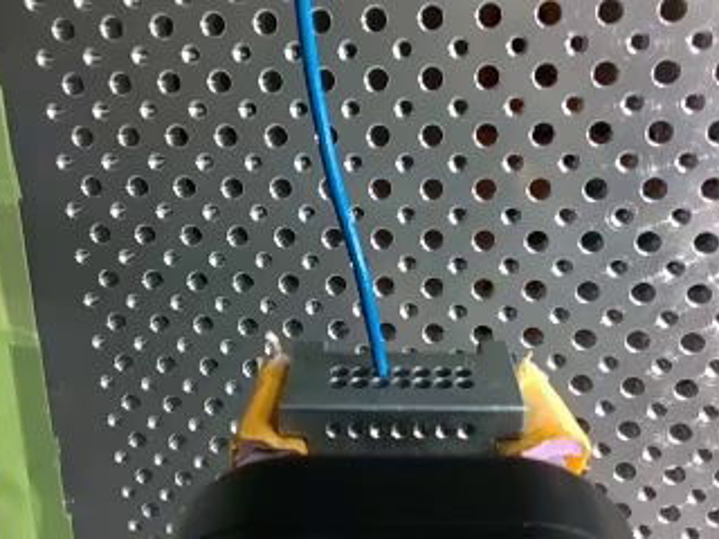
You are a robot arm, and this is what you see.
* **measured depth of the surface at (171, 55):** 261 mm.
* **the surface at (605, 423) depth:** 275 mm.
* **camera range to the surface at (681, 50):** 226 mm.
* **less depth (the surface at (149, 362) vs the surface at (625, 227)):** The surface at (625, 227).
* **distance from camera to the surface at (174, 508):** 332 mm.
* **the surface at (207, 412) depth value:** 310 mm.
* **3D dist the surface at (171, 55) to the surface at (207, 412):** 154 mm.
